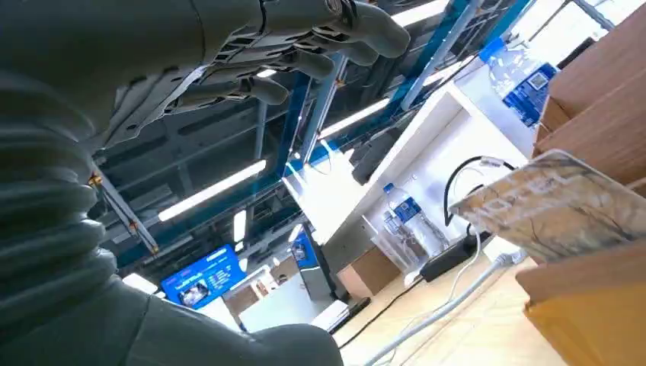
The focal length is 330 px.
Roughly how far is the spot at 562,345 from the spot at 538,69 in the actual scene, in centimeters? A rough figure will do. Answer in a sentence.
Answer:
From the spot at 562,345 to the spot at 538,69 it is 33 cm.
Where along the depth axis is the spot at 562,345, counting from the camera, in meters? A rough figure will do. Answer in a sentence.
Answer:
From the lens, the spot at 562,345 is about 0.16 m away.
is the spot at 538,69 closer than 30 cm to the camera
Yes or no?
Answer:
No.
